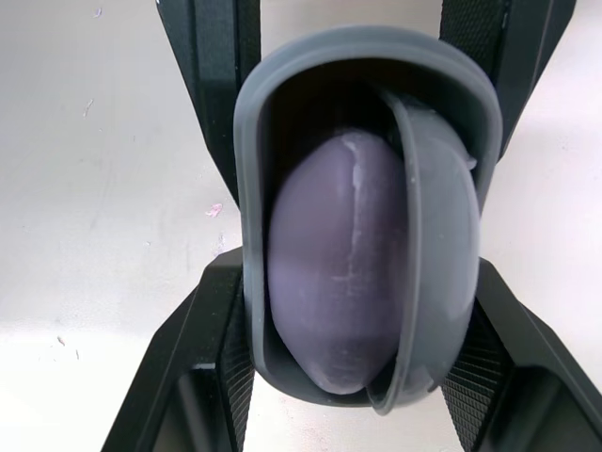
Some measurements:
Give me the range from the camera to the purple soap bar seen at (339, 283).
Roughly 2in from the viewpoint.
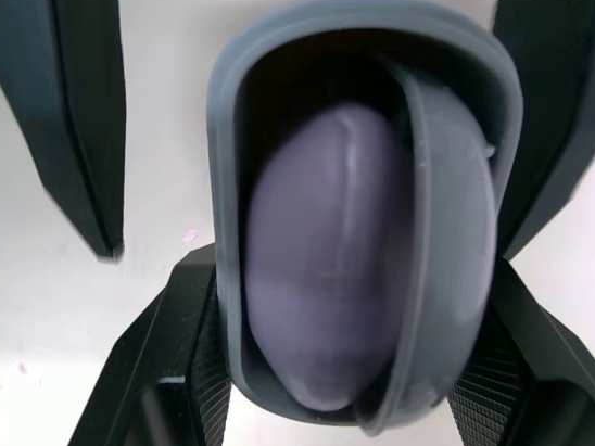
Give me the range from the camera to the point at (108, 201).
Roughly 3in from the viewpoint.
